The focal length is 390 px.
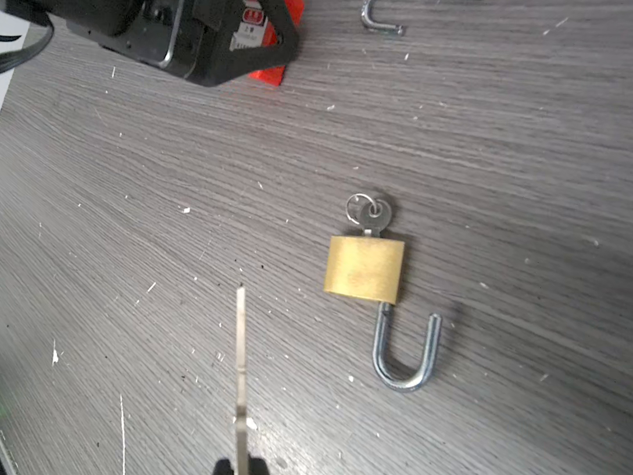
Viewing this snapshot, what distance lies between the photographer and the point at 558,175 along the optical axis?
0.175 metres

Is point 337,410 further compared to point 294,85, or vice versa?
point 294,85

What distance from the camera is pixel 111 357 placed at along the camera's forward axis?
0.266m

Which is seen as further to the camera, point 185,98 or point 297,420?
point 185,98

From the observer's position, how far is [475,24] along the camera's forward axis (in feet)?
0.667

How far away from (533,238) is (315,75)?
0.457 ft

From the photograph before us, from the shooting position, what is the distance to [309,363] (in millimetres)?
200

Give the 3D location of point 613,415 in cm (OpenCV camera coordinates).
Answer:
(9.8, 5.7, 15.2)

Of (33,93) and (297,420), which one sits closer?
(297,420)

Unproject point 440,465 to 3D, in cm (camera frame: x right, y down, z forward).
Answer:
(4.8, 8.7, 16.8)

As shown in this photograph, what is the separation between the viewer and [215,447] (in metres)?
0.213

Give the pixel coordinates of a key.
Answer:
(239, 356)

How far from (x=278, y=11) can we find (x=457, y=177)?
0.120m

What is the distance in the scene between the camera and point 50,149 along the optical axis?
0.371 m

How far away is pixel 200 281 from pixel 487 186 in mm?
164

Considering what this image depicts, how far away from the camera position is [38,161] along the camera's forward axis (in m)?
0.378

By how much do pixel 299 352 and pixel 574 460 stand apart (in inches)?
4.40

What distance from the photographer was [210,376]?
8.84 inches
